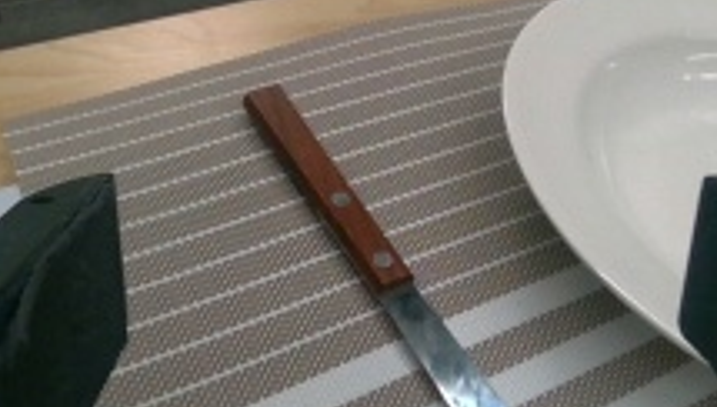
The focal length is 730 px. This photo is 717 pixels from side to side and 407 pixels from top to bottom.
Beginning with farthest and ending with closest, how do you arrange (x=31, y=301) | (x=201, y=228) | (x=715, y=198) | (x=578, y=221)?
(x=201, y=228) > (x=578, y=221) > (x=715, y=198) > (x=31, y=301)

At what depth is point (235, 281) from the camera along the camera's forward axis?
0.232 m

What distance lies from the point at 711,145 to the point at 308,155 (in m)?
0.165

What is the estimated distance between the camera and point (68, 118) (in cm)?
27.3

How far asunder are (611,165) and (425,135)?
0.232 ft

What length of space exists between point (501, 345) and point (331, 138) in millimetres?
102

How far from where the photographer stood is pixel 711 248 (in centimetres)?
9.8

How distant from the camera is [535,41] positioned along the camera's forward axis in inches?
10.91

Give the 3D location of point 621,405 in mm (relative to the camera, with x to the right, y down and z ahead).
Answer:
(79, 61, 221)

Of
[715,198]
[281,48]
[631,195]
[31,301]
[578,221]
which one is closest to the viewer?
[31,301]

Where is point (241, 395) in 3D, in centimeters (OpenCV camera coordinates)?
(-3.4, 5.5, 20.7)

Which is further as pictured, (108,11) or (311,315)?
(108,11)

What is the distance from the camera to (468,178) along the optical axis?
0.275 metres

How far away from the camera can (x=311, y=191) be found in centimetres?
25.1

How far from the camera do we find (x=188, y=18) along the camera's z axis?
350 millimetres

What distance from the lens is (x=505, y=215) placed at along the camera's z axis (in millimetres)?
264

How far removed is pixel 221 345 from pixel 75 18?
1.414m

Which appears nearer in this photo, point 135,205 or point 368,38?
point 135,205

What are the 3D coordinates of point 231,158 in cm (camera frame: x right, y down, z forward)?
(-4.7, -1.7, 26.7)

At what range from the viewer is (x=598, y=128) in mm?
275

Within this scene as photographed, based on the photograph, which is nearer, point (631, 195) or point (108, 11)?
point (631, 195)

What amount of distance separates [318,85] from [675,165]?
0.145 m

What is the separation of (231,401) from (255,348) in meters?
0.018
